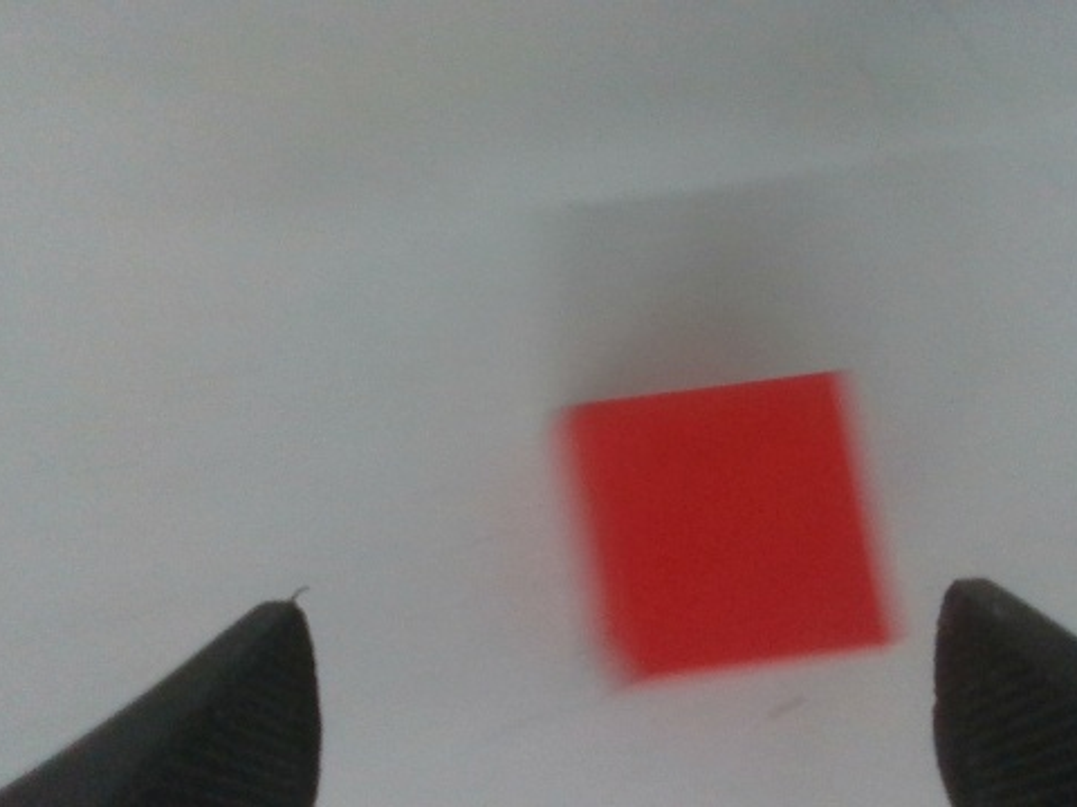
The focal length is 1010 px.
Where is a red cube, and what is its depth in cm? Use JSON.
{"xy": [725, 521], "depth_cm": 18.6}
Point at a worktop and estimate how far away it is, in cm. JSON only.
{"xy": [218, 337], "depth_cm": 22.3}
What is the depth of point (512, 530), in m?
0.23
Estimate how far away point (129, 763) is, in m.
0.08
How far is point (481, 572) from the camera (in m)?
0.22
